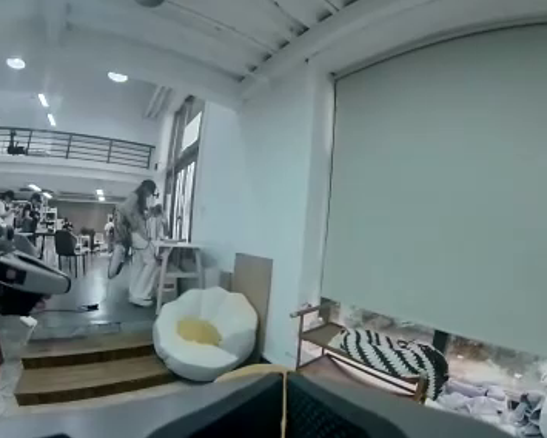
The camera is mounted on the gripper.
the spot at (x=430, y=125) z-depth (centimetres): 121
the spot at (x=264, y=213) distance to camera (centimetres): 207
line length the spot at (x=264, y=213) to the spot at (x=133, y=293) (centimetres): 191
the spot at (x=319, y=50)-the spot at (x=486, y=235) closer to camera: spot at (x=486, y=235)
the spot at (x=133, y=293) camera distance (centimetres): 250
